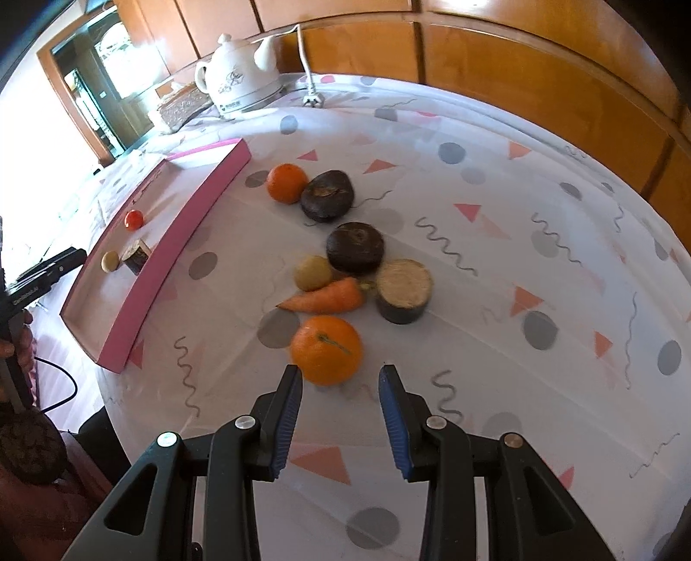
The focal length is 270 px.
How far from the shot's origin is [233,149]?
25.8cm

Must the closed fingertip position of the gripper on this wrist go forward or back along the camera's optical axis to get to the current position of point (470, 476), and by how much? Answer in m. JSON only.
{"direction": "back", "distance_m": 0.078}

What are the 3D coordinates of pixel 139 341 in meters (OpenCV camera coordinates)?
(-0.184, 0.038, 0.192)

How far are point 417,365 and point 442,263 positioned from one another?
8.1 centimetres

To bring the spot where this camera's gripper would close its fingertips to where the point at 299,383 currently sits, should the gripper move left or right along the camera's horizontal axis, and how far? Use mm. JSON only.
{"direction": "left", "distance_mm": 18}

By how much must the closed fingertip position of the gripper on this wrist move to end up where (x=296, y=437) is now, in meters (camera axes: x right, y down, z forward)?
(-0.027, 0.045, 0.014)

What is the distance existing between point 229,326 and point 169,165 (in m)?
0.34

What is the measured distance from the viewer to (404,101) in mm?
302

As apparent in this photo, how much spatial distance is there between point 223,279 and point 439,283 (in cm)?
17.1

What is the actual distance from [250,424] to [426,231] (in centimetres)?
18.9

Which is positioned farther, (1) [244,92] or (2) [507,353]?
(1) [244,92]

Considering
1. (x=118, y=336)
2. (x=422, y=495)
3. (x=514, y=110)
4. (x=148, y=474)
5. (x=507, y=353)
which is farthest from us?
(x=514, y=110)

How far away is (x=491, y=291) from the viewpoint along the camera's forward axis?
0.17 meters

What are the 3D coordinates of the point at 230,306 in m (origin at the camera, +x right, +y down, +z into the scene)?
(-0.084, 0.004, 0.195)

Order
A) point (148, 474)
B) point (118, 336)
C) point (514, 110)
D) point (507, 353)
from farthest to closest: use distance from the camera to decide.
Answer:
point (514, 110) > point (118, 336) > point (507, 353) > point (148, 474)

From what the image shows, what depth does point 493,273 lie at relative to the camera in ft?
0.58

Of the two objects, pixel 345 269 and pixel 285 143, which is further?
pixel 285 143

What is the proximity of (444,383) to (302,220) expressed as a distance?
0.17 metres

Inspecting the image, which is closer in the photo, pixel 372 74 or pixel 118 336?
pixel 118 336

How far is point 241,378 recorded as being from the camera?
0.17 m

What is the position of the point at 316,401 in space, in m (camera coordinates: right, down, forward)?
(-0.014, 0.061, 0.154)

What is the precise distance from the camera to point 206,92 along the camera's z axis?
0.41 meters

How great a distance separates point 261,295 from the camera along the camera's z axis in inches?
7.70

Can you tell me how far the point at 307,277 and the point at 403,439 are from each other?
0.420 feet

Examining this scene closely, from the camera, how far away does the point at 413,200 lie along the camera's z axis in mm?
222

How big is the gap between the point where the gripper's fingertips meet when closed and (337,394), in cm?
3.3

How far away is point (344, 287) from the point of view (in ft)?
0.55
